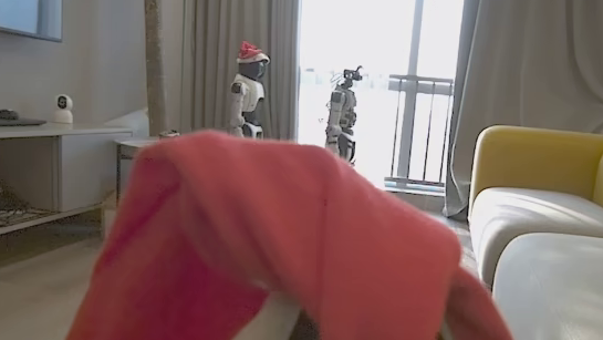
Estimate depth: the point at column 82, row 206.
7.9 feet.
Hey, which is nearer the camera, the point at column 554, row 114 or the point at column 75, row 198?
The point at column 75, row 198.
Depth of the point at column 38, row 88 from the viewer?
8.6 feet.
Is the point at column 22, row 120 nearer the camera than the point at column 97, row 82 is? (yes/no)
Yes.
